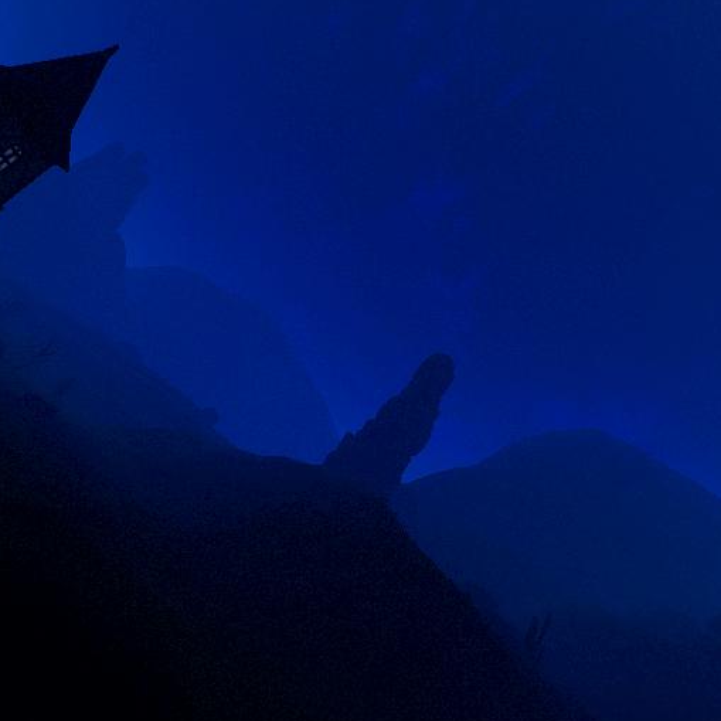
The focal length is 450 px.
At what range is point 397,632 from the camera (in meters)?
29.6

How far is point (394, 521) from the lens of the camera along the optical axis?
42694mm

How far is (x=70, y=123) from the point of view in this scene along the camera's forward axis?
68.0ft

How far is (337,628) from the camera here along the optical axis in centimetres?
2898

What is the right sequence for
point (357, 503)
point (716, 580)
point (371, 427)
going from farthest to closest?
point (716, 580)
point (371, 427)
point (357, 503)

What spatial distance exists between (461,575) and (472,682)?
133 ft

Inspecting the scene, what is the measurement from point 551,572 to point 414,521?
23.7m

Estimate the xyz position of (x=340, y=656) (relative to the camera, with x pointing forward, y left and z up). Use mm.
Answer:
(27405, 1285, -17123)

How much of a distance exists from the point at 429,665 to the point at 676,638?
41.2m

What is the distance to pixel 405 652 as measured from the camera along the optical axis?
2887cm

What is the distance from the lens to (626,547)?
8558cm

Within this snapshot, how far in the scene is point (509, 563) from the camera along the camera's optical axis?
237 ft

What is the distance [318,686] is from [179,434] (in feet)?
155

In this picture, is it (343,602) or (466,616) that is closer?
(343,602)

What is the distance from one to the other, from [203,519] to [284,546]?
12.2m

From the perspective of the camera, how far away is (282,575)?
32466 mm

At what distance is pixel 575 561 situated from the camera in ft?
274

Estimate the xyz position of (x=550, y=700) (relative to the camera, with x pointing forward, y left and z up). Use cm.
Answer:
(3532, -1346, -2437)

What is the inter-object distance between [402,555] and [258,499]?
19.2 metres

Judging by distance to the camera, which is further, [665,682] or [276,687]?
[665,682]

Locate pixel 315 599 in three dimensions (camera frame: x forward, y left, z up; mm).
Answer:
(30857, 3136, -15767)

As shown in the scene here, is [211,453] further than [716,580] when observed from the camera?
No

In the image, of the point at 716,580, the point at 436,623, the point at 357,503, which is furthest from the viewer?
the point at 716,580
